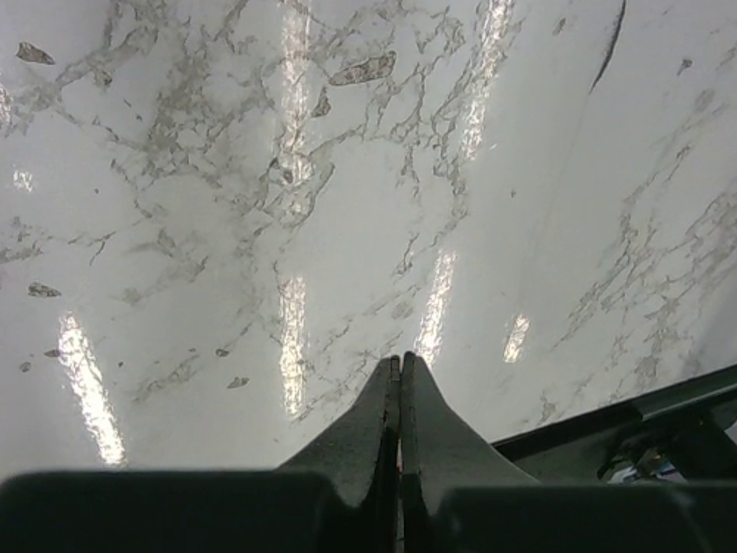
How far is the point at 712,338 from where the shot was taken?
1.607 ft

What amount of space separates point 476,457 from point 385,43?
174 mm

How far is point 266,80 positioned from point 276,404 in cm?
18.2

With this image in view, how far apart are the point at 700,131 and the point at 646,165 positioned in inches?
1.43

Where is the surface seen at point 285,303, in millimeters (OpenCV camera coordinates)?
(-39, 13, 277)

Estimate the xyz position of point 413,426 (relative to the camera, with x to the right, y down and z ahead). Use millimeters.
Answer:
(8, 25, 95)

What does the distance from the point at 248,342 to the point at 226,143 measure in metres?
0.105

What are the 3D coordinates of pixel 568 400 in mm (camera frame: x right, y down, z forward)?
(163, 101, 458)

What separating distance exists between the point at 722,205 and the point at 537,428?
22.3 cm

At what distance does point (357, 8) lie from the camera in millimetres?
203

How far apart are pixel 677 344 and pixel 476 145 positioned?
0.320 m

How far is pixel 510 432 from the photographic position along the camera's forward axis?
45.4cm

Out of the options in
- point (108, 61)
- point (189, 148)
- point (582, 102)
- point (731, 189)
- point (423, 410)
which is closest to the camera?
point (423, 410)

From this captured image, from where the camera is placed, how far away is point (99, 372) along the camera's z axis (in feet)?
0.863

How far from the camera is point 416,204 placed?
26.8cm

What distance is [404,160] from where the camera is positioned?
250mm

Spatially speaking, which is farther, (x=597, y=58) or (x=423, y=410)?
(x=597, y=58)

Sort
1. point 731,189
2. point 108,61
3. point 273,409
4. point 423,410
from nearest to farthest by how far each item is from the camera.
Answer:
point 423,410
point 108,61
point 273,409
point 731,189

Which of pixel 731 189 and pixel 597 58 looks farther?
pixel 731 189

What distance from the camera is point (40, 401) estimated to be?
0.856 feet

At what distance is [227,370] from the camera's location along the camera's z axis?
29.2 centimetres

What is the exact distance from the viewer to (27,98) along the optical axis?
18.5cm
